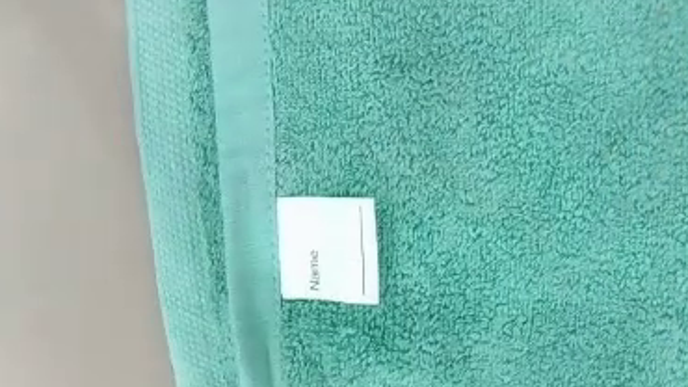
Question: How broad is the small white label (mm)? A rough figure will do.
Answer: 30 mm

